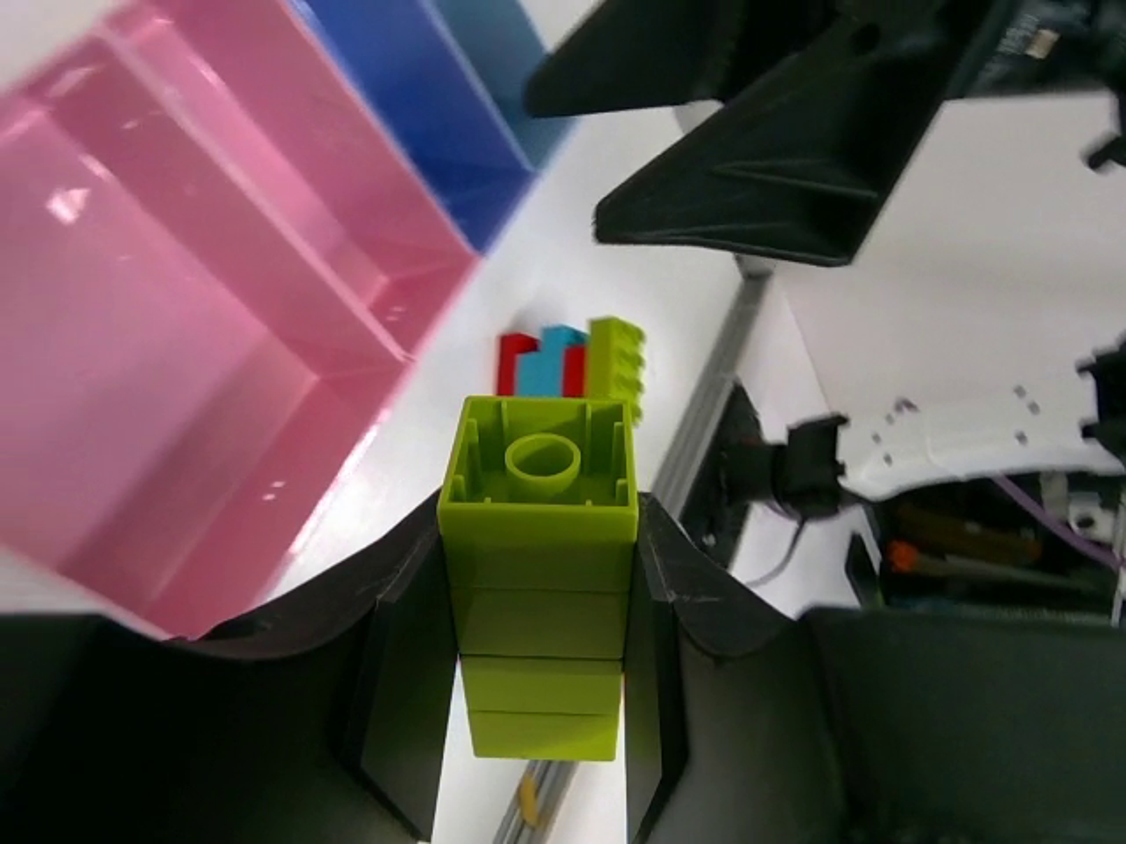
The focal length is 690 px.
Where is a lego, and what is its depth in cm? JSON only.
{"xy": [616, 361], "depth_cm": 41.2}
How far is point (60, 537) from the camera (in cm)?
26.7
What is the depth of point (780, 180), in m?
0.192
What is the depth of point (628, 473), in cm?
12.0
